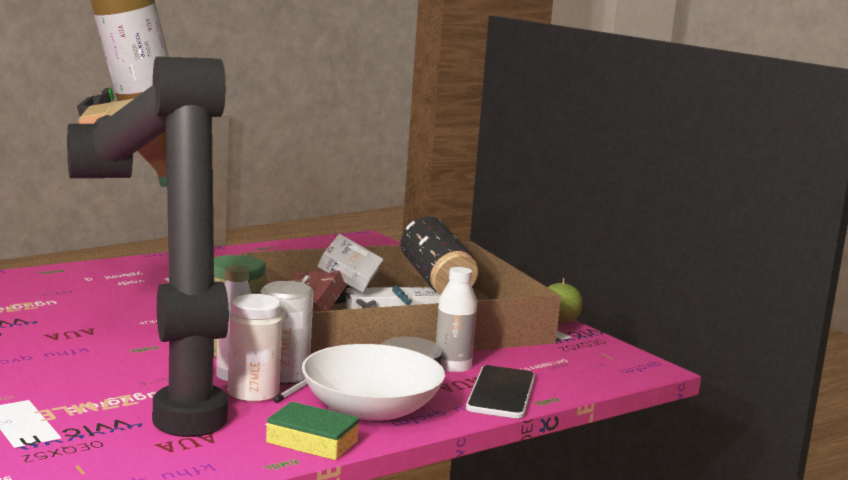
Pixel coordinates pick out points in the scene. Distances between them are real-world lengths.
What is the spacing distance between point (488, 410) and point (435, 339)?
21.1 centimetres

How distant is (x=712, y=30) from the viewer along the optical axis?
4.423 m

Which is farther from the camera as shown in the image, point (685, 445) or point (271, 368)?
point (685, 445)

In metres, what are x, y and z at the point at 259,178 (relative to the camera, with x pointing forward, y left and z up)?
(5.016, 0.735, 0.275)

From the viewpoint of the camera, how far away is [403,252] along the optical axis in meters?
1.789

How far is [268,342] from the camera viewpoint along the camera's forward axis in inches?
53.63

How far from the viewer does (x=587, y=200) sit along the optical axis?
2.107m

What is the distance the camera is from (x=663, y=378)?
156.3 cm

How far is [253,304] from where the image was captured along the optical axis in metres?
1.362

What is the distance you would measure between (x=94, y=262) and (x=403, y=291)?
1.874 ft

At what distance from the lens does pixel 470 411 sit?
1.402 m

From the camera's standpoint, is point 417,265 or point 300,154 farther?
point 300,154

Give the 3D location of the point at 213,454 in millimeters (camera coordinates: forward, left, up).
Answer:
(1241, 233, -237)

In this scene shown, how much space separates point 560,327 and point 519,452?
0.673 meters

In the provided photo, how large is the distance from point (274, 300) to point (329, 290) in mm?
270

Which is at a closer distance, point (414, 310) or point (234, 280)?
point (234, 280)

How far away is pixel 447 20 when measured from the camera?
9.954 feet
